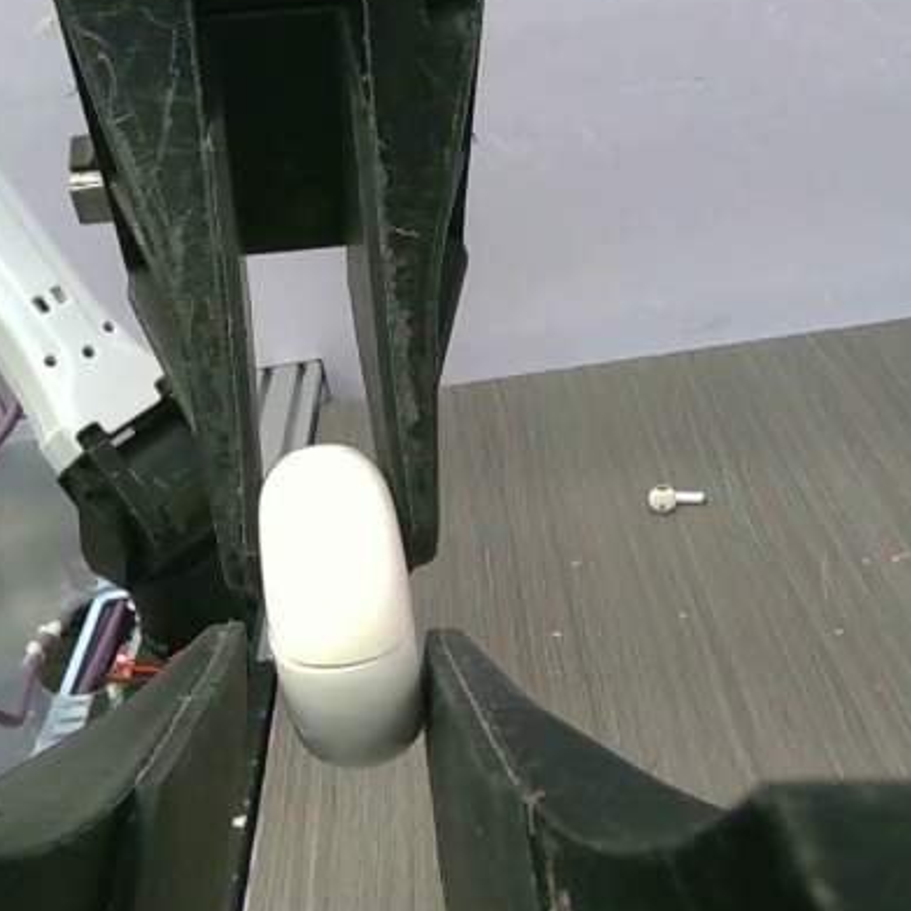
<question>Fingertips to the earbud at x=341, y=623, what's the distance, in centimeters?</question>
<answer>2.9</answer>
